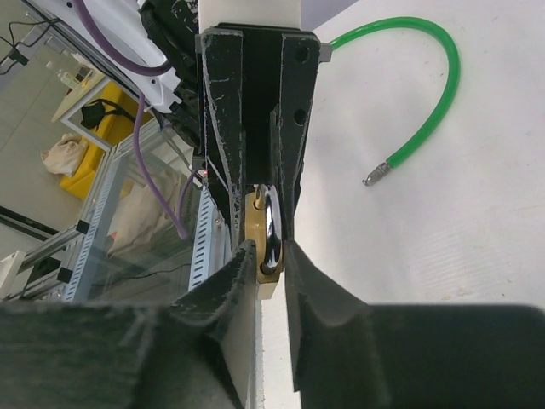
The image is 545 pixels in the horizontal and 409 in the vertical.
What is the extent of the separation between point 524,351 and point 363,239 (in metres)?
0.323

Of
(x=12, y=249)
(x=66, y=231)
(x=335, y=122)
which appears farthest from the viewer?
(x=12, y=249)

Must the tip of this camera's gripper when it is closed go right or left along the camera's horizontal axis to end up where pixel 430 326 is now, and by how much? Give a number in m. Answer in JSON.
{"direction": "right", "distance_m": 0.017}

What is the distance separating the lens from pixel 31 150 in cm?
244.7

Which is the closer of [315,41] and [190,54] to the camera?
[315,41]

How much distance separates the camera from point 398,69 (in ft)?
1.460

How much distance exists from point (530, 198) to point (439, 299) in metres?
0.113

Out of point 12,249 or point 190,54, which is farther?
point 12,249

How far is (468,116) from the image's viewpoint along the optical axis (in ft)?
1.140

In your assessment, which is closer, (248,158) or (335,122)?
(248,158)

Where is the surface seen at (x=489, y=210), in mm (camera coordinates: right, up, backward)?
(190, -3, -289)

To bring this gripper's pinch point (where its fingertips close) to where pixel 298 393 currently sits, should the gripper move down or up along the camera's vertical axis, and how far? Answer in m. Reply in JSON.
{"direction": "down", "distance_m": 0.026}

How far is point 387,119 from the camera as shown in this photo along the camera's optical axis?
0.411m

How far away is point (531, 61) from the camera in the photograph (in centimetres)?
33.8

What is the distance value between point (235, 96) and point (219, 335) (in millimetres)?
153

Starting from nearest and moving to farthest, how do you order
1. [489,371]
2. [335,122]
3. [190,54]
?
1. [489,371]
2. [190,54]
3. [335,122]

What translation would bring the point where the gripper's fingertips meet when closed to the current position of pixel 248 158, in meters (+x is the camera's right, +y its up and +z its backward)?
(-0.015, 0.048, -0.064)

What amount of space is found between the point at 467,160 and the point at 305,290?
30.7 cm

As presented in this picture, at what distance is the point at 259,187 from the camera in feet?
0.567

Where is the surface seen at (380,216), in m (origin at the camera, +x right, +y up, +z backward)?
(0.112, -0.010, -0.349)

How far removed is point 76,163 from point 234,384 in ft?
9.397

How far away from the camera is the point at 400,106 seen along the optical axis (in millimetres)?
409

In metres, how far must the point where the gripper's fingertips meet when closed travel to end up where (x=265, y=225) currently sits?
0.015

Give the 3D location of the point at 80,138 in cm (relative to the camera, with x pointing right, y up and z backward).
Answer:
(-151.7, 53.6, -257.8)

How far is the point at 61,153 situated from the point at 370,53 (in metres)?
2.642

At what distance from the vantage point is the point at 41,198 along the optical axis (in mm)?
2408

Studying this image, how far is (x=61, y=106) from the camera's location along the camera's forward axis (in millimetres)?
2122
